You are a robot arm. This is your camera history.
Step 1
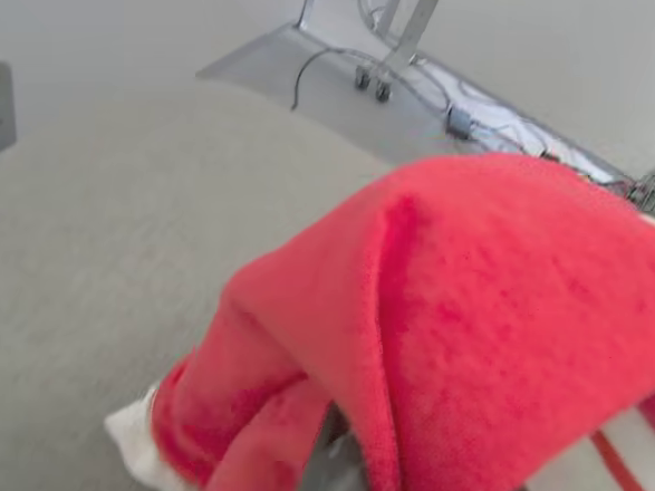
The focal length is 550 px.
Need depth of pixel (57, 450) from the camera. It's roughly 263 millimeters from the lens.
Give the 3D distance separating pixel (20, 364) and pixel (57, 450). It comes to 52 millimeters.
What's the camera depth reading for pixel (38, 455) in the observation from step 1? About 259 millimeters.
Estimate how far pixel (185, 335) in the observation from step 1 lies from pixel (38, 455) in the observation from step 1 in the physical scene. Close to 99 millimeters.
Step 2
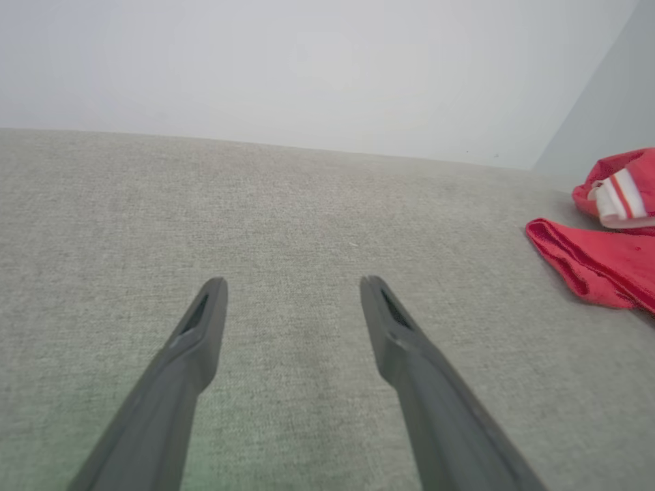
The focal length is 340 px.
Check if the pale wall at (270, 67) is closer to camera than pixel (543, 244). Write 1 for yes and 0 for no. 0
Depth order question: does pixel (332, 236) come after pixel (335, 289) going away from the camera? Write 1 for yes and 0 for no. 1
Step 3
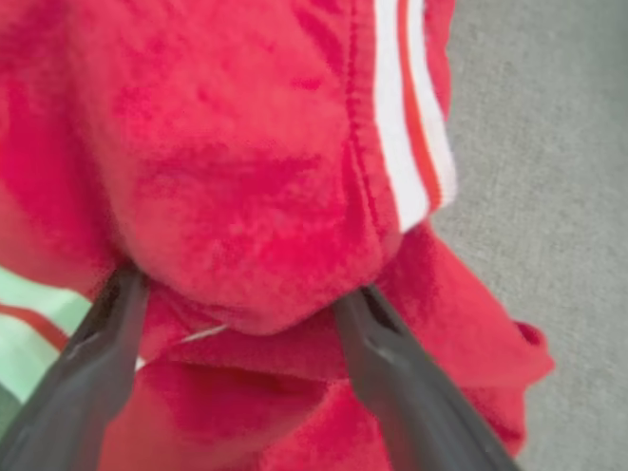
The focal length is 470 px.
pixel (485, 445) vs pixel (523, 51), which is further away Pixel (523, 51), I'd say.
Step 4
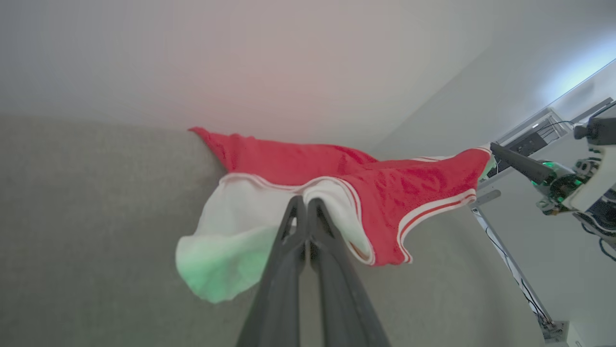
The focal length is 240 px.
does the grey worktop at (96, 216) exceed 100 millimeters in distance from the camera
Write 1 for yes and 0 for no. 1
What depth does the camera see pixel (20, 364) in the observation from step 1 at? Around 290 millimeters.
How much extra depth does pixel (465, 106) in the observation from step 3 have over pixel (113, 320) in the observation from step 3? About 140 millimeters further away.
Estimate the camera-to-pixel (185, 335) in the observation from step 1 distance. 336 millimeters, roughly.
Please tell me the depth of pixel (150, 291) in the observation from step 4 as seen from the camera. About 172 millimeters.
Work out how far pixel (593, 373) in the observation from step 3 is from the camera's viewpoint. Roughly 232 millimeters.
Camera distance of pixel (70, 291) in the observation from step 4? Maybe 149 millimeters.
